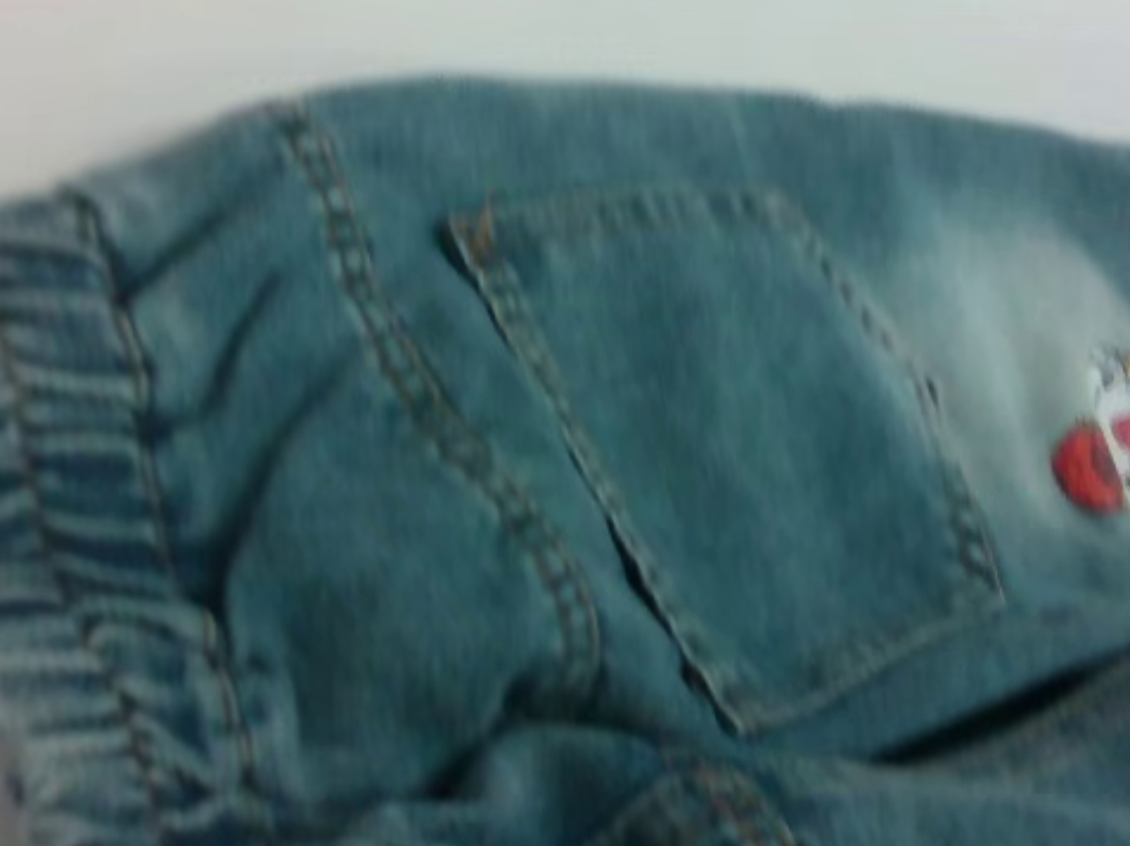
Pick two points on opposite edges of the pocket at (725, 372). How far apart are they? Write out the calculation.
Actual span: about 11.2 cm
Opposite edges: (629, 193), (883, 667)
Span in the image = sqrt((883 - 629)^2 + (667 - 193)^2) = 538 px
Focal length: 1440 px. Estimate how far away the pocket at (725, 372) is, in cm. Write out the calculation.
Depth = focal length * actual span / span in the image = 1440 * 11.2 / 538 = 30.0 cm
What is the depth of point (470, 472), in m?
0.232
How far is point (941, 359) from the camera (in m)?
0.348
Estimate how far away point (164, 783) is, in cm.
19.5
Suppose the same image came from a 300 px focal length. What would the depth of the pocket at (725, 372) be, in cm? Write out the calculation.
Depth = focal length * actual span / span in the image = 300 * 11.2 / 538 = 6.2 cm
